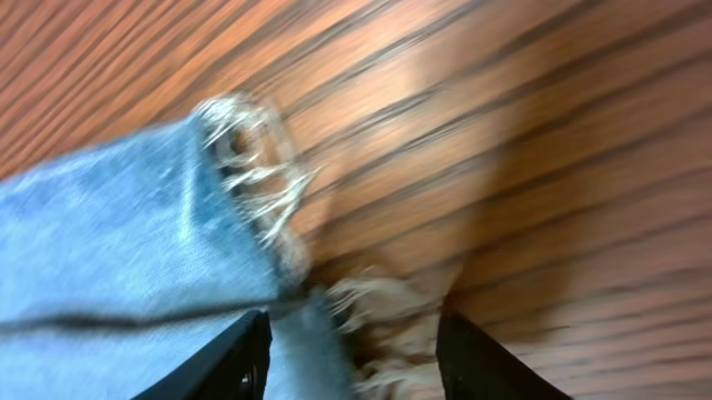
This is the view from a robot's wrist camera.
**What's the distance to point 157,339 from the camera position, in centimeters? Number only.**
13.6

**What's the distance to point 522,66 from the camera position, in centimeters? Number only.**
7.4

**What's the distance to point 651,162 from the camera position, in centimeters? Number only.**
7.2

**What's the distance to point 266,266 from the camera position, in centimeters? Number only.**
10.8

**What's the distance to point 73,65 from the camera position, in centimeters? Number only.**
11.1

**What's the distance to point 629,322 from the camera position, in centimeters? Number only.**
8.3

